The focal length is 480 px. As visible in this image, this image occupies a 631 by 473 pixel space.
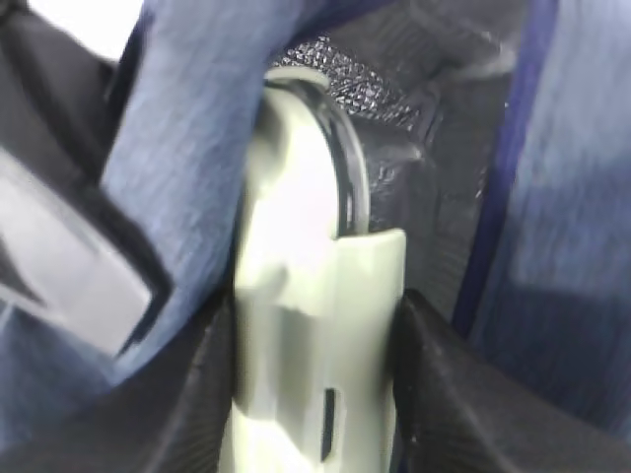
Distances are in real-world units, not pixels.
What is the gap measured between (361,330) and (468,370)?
2.3cm

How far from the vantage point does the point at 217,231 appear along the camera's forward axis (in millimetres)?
98

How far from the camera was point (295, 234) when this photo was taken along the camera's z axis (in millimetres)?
93

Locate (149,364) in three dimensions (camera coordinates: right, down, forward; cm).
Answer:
(-2.9, 2.5, 8.4)

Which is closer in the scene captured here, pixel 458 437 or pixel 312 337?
pixel 458 437

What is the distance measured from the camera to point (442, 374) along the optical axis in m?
0.08

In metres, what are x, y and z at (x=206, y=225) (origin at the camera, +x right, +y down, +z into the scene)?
(-0.022, 0.001, 0.096)

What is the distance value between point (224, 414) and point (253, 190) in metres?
0.05

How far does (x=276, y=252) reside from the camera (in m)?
0.09

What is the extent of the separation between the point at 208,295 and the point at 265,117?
41mm

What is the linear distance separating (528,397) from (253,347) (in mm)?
54

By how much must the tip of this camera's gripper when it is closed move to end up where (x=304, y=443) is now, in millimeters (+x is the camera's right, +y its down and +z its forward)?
(-2, 21, -20)

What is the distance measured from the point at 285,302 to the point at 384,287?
20 millimetres

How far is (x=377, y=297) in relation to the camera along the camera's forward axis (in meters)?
0.10

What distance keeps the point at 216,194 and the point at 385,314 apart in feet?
0.14

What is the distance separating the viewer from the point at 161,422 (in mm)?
67

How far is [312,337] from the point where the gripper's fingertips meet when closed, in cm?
2.6

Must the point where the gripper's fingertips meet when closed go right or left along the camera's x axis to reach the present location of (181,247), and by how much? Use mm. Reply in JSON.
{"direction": "left", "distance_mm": 26}

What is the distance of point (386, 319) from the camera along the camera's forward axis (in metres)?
0.10

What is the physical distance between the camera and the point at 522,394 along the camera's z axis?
0.07 metres

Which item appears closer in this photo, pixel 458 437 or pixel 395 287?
pixel 458 437

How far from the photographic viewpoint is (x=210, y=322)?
0.10 metres

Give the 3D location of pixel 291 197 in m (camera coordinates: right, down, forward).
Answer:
(-0.005, -0.004, 0.092)

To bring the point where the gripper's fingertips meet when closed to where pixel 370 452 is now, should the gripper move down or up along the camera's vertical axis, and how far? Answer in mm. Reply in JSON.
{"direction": "down", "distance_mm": 26}
